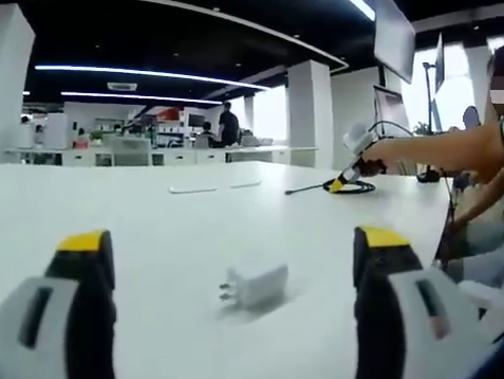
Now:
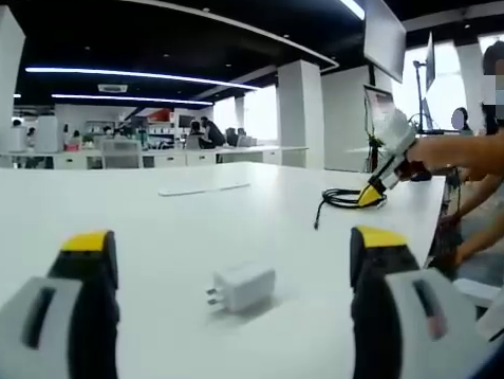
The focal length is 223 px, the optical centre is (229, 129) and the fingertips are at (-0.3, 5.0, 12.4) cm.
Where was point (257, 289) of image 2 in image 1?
[269, 284]
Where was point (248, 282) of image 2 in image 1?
[261, 276]
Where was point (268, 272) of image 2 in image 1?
[281, 267]
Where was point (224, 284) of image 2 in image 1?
[237, 278]
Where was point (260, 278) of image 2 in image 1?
[273, 274]
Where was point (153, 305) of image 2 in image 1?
[164, 300]
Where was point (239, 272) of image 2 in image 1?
[251, 267]
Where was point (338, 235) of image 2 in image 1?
[345, 233]
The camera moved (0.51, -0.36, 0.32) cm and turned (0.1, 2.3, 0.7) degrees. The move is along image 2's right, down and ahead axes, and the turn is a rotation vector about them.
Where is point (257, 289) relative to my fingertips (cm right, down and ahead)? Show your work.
Match in image 1: (269, 284)
Lens distortion: too large to triangulate
Estimated depth ≈ 15.5 cm
Right of the camera ≈ 2.4 cm
Down from the camera ≈ 13.7 cm
Offset = (right, down, depth) - fingertips = (2.4, 13.7, 15.5) - (-0.3, 5.0, 12.4) = (2.7, 8.7, 3.1) cm
Between the fingers? no
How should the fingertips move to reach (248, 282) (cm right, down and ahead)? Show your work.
Match in image 1: (261, 276)
Lens distortion: too large to triangulate
Estimated depth ≈ 15.2 cm
Right of the camera ≈ 1.6 cm
Down from the camera ≈ 12.5 cm
Offset = (right, down, depth) - fingertips = (1.6, 12.5, 15.2) - (-0.3, 5.0, 12.4) = (1.9, 7.5, 2.8) cm
Between the fingers? no
